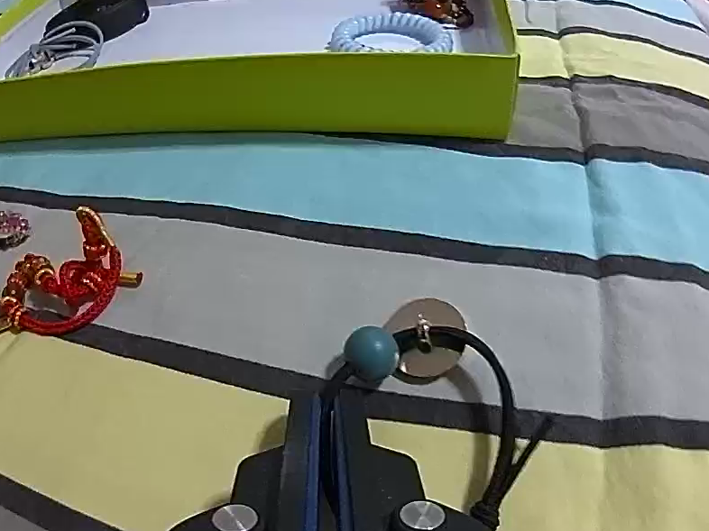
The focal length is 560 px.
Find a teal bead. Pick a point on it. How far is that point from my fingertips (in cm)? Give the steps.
Where the fingertips would meet: at (324, 420), depth ≈ 12.9 cm
Teal bead: at (371, 348), depth ≈ 12.9 cm
Forward = object depth - fingertip depth = 12.9 - 12.9 = 0.0 cm
Right of the fingertips ≈ 1.1 cm
Down from the fingertips ≈ -1.8 cm
Straight-line distance = √(forward² + right² + down²) = √(0.0² + 1.1² + (-1.8)²) = 2.1 cm
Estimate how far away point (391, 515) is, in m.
0.079
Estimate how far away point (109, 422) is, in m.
0.130
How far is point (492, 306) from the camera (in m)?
0.143
